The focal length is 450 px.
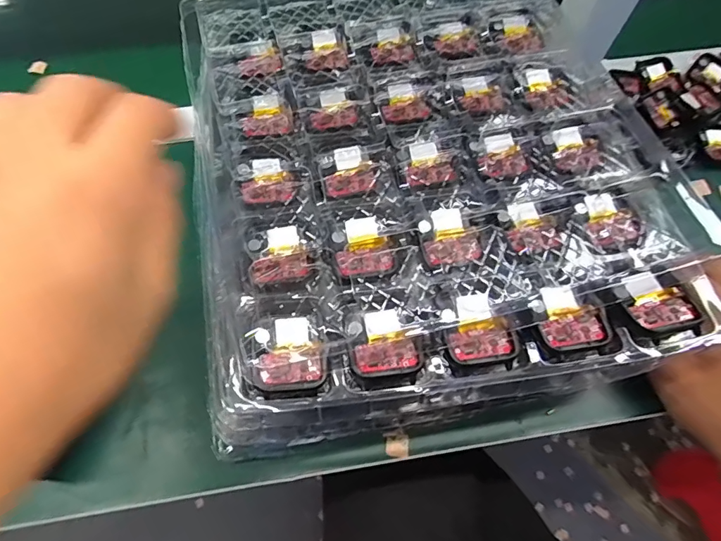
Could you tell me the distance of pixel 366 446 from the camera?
1.016ft

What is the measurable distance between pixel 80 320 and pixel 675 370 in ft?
1.09

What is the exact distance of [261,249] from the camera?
24.7 cm

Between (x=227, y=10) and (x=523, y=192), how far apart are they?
244 millimetres

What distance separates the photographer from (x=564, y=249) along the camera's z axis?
256 millimetres

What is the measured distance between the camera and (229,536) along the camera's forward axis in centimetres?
90.0

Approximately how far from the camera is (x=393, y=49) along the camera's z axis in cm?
32.9

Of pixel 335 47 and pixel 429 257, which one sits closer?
pixel 429 257

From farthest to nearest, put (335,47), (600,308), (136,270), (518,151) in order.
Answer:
(335,47), (518,151), (600,308), (136,270)

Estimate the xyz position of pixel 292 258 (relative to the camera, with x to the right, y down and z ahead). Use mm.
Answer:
(-37, -7, 246)

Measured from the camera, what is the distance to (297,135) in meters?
0.28

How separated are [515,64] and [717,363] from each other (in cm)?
22.9

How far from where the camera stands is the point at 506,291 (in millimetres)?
246

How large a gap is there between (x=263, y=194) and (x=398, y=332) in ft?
0.37

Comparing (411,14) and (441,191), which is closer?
(441,191)

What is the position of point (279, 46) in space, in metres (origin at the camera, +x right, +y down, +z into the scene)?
(-0.057, -0.158, 0.317)

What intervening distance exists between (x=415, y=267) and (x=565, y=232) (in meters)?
0.09

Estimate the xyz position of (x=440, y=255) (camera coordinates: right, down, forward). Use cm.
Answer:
(4.4, -0.8, 25.4)

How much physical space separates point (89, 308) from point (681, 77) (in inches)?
21.17

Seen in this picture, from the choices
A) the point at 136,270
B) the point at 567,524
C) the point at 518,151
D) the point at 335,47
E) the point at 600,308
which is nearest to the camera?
the point at 136,270

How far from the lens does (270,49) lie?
1.035ft

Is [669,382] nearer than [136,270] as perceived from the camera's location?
No

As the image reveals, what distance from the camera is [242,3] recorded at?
0.33 m
